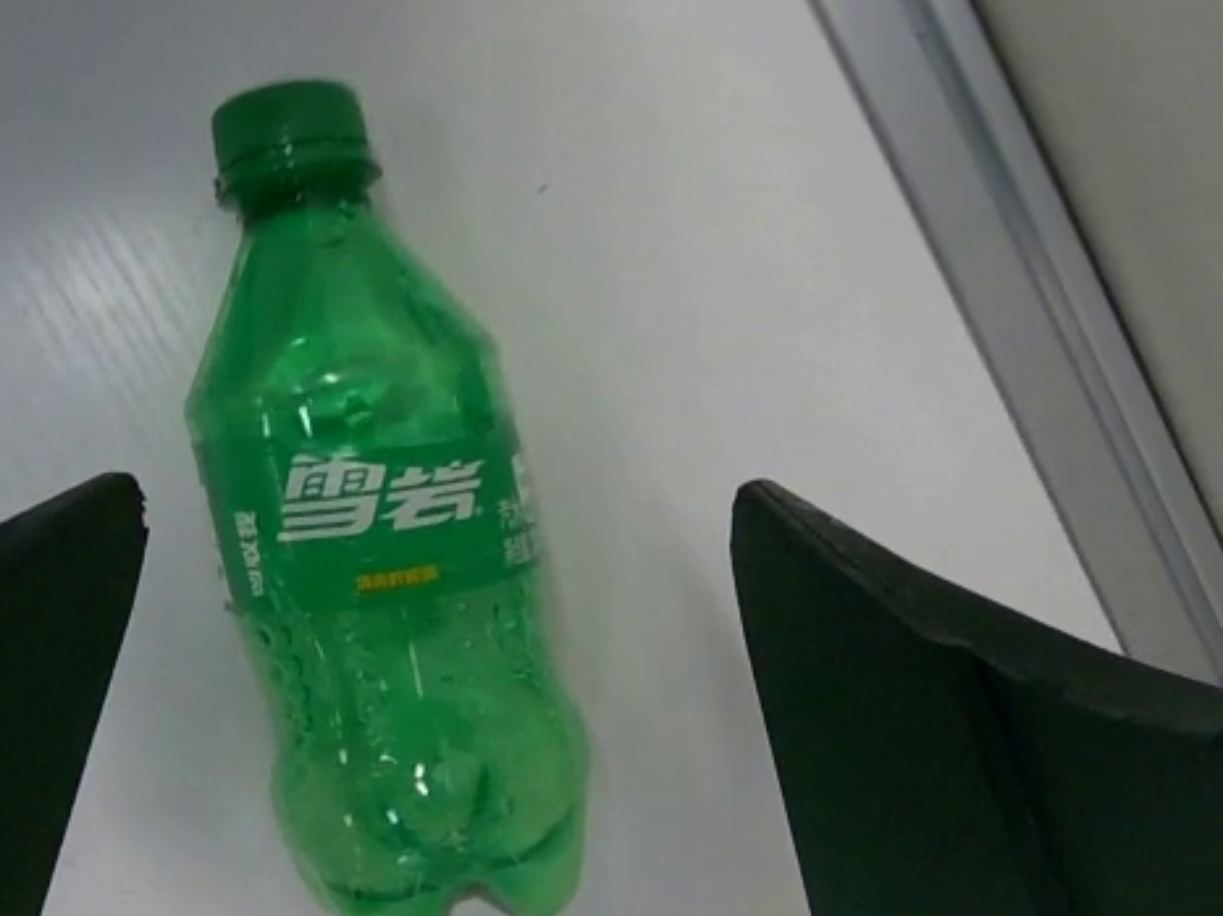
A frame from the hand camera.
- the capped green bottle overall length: 0.154 m
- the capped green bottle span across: 0.057 m
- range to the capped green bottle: 0.181 m
